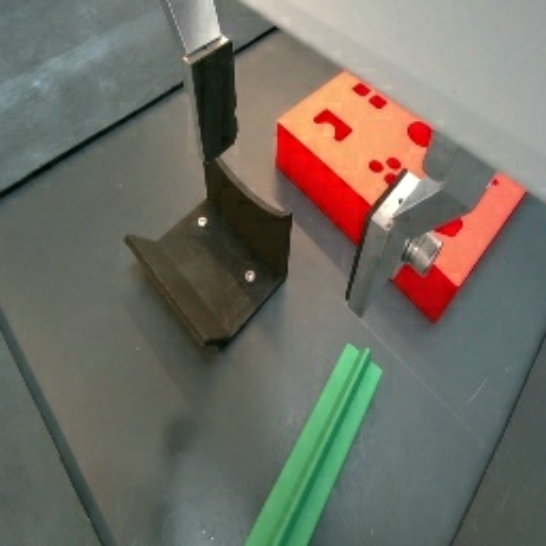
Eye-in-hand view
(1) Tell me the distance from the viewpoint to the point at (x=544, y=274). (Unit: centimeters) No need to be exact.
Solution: 35 centimeters
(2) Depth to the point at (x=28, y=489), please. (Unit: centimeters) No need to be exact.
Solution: 23 centimeters
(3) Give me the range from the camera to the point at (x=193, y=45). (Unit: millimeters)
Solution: 149 millimeters
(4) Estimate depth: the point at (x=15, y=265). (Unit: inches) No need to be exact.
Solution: 14 inches
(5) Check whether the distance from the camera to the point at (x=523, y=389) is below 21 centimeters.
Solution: no
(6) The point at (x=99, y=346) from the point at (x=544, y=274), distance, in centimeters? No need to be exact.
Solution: 46 centimeters
